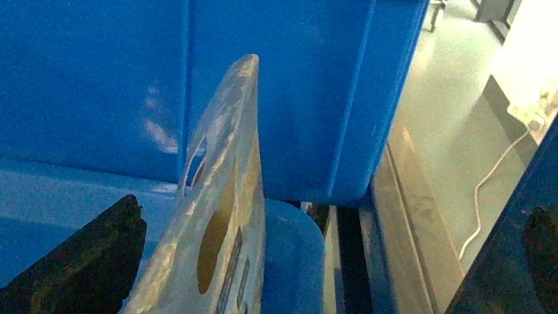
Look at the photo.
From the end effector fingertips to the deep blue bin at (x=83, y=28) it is 8.2 inches.
